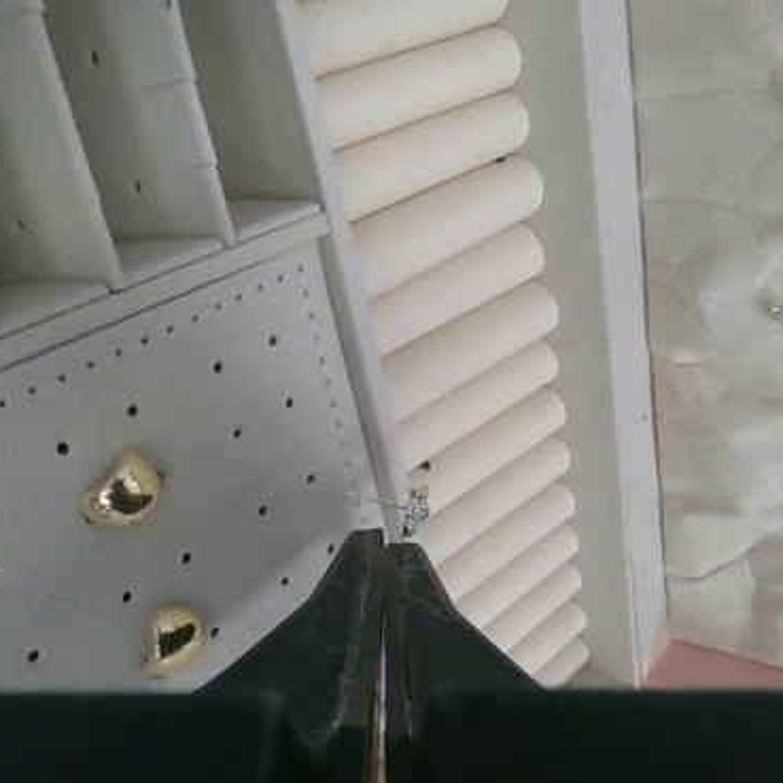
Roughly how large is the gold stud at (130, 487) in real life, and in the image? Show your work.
Physical span: about 1.2 cm
Edges: (96, 524), (152, 465)
Span in pixels = sqrt((152 - 96)^2 + (524 - 465)^2) = 81 px
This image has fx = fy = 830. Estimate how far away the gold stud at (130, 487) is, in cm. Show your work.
Distance from the camera = focal length * physical span / span in pixels = 830 * 1.2 / 81 = 12.3 cm
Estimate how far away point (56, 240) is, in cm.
12.1
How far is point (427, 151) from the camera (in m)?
0.17
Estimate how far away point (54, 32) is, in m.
0.12
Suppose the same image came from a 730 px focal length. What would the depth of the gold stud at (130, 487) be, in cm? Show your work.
Distance from the camera = focal length * physical span / span in pixels = 730 * 1.2 / 81 = 10.8 cm
